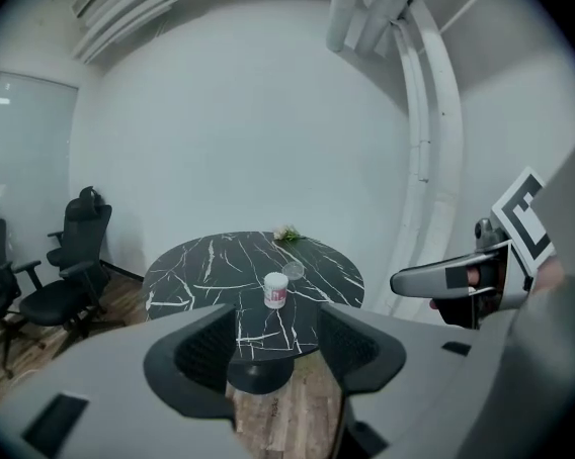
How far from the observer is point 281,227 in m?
0.850

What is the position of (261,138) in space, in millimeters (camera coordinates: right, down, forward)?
(-152, -564, 851)

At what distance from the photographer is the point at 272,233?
963 millimetres

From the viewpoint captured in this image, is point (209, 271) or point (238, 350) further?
point (209, 271)

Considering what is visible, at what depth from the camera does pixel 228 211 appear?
0.975 metres

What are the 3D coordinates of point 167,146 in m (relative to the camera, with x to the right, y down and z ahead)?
(-0.899, -0.644, 0.885)

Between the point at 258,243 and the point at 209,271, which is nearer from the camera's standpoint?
the point at 209,271

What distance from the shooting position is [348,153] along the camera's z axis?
0.845m

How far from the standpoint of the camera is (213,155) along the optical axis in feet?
2.922

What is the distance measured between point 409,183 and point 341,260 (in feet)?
1.580

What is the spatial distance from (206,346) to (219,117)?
1181 mm

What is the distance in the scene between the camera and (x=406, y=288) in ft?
0.598

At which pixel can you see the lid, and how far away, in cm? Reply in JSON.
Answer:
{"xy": [275, 276], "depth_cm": 35.2}

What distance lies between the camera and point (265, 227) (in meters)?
0.984

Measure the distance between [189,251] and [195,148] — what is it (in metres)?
0.749

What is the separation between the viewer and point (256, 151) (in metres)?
0.872

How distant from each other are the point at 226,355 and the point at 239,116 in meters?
1.127
